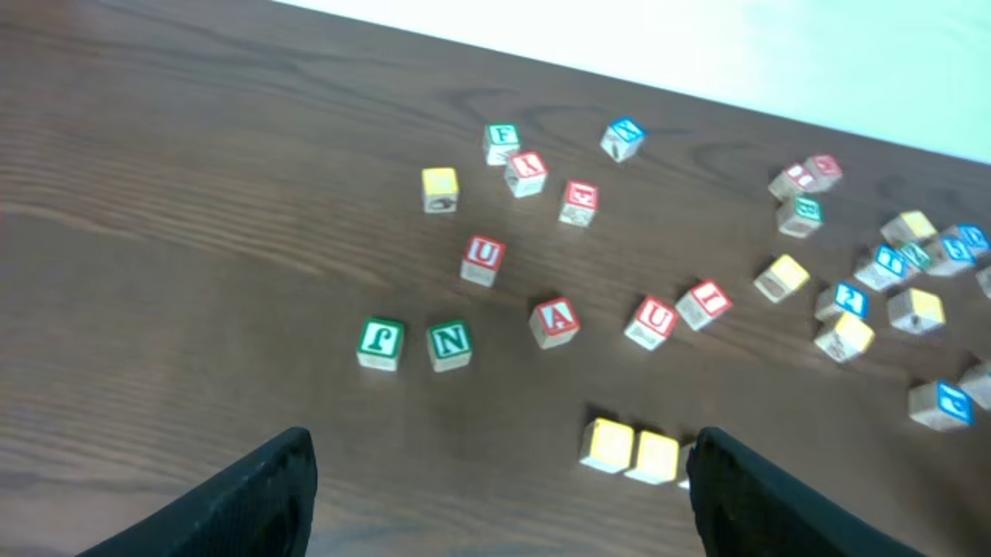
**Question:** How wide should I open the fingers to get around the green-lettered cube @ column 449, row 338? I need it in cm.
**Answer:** 3.4 cm

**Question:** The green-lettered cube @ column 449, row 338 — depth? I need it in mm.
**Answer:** 396 mm

